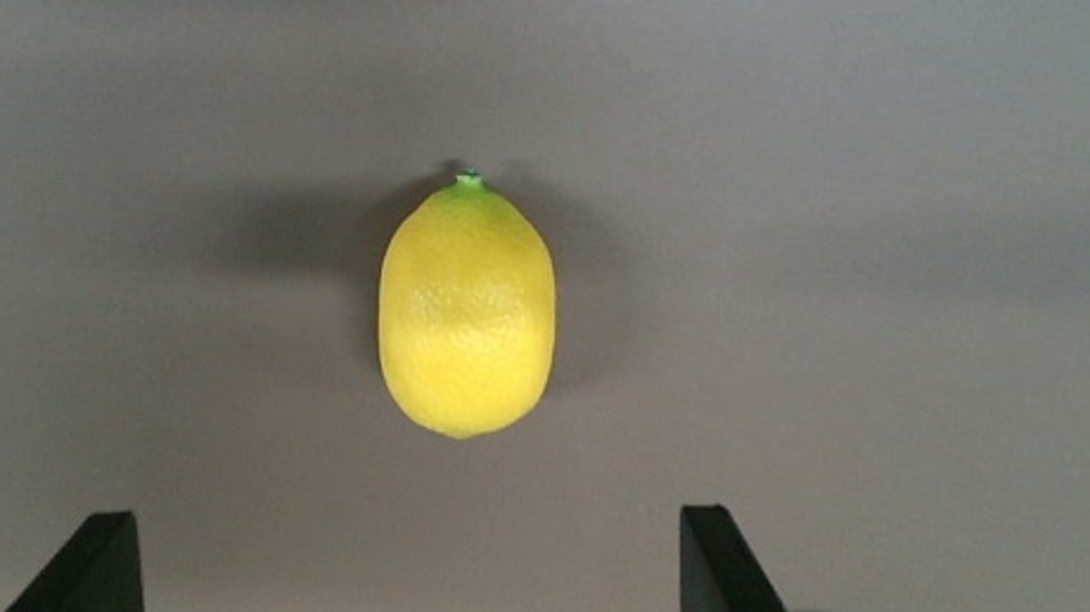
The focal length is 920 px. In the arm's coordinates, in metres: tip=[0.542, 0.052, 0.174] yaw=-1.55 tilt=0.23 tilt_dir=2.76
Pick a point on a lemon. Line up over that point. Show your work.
Lemon: at (467, 309)
Spot straight below the gripper: (474, 229)
Error right in the picture ≈ 0.000 m
Error up in the picture ≈ -0.020 m
Picture right, in the arm's axes = (cos(yaw), sin(yaw)) = (cos(-1.55), sin(-1.55)) = (0.021, -1.000)
Picture up, in the arm's axes = (-sin(yaw), cos(yaw)) = (1.000, 0.021)
Move = error right * picture right + error up * picture up = 0.000 * (0.021, -1.000) + (-0.020) * (1.000, 0.021) = (-0.020, 0.000) m
Target = tip + move = (0.542, 0.052) + (-0.020, 0.000) = (0.522, 0.052) m
Length of the move = sqrt((-0.020)^2 + 0.000^2) = 0.02000 m
Already lined up (within 0.02 m)? 0.02000 >= 0.02, so no
